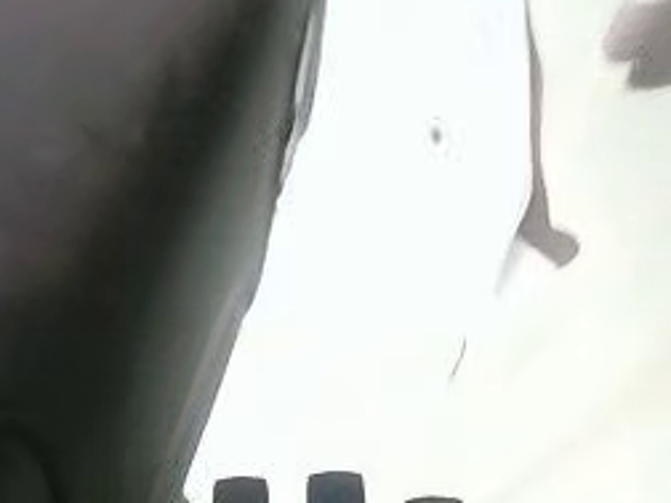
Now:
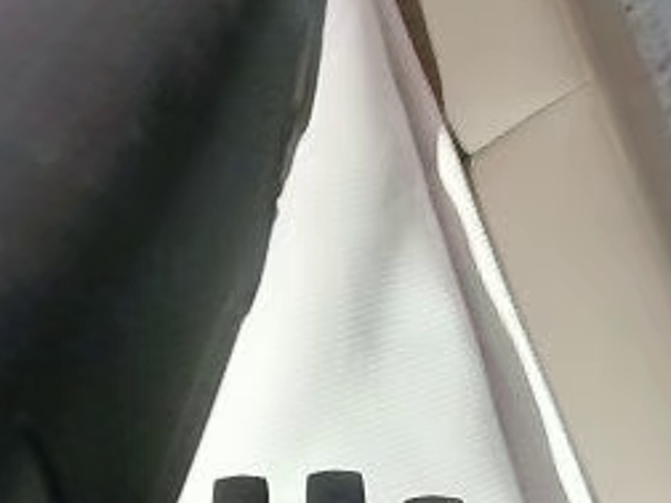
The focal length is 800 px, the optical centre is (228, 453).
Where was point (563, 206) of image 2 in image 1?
out of view
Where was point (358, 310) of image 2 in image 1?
out of view
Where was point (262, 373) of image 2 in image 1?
out of view
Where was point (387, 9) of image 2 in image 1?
out of view
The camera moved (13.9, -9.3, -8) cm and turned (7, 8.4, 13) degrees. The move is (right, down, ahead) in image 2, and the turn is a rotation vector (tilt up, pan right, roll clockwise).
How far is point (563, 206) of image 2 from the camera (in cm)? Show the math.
In image 1: out of view, so can't triangulate
Depth by eye ≈ 43.3 cm
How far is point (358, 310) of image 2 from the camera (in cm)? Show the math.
In image 1: out of view, so can't triangulate
Depth by eye ≈ 38.9 cm
